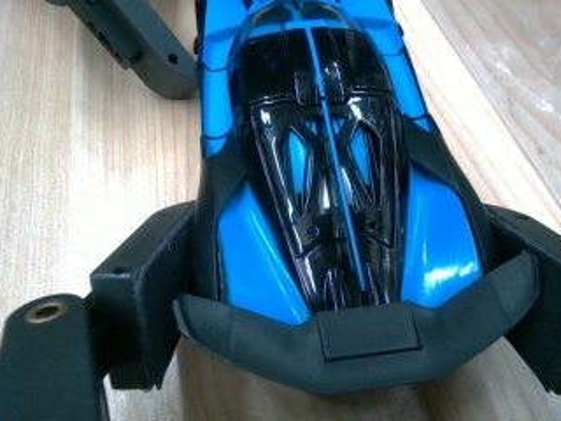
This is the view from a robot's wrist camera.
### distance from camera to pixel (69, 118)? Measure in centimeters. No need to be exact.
14 centimeters

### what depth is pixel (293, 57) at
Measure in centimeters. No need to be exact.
8 centimeters

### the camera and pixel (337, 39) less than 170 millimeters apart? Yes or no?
Yes

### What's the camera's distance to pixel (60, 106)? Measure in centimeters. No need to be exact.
14 centimeters

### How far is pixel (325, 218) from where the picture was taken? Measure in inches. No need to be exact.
3 inches

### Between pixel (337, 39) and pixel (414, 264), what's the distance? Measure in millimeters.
52 millimeters

